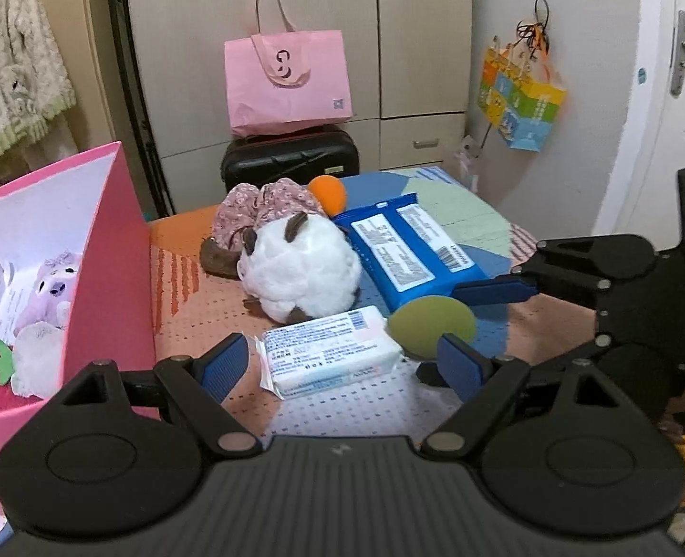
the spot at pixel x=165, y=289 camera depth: 11.0 inches
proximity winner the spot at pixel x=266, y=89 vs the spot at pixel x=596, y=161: the spot at pixel x=596, y=161
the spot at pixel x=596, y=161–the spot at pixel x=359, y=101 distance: 27.7 inches
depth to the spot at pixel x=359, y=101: 39.1 inches
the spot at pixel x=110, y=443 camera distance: 2.1 inches
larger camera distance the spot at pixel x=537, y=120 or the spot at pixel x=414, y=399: the spot at pixel x=537, y=120
